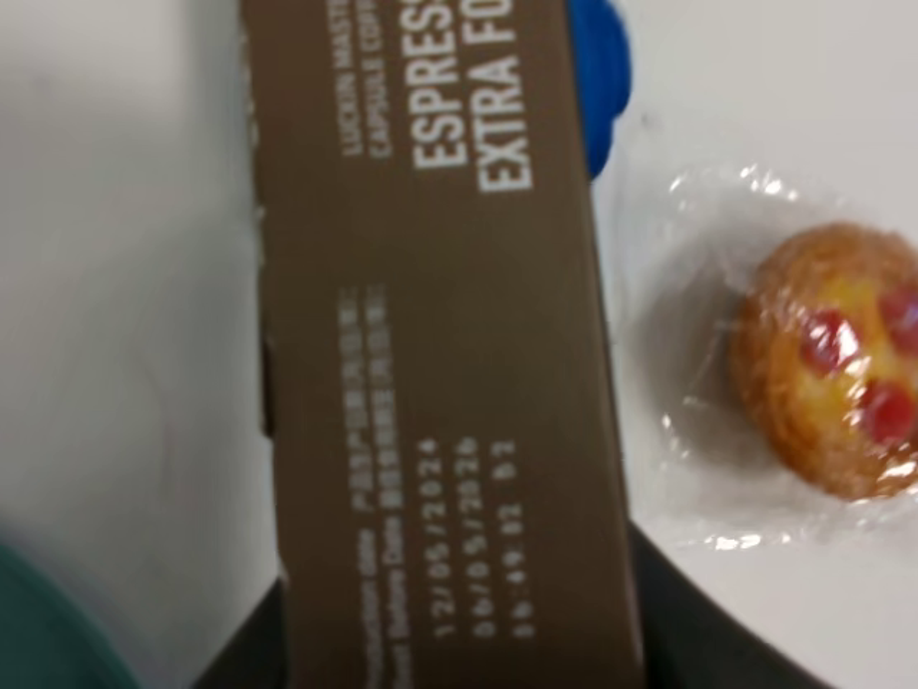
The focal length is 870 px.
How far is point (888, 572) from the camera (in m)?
0.228
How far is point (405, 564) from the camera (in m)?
0.077
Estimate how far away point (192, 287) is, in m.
0.175
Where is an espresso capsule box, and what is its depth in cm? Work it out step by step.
Pixel: (431, 359)
Opposite edges: (262, 349), (606, 340)
Apparent size = sqrt((606 - 262)^2 + (349 - 340)^2) = 344 px
Real size: about 3.1 cm
Distance = focal length * real size / apparent size = 870 * 3.1 / 344 = 7.8 cm
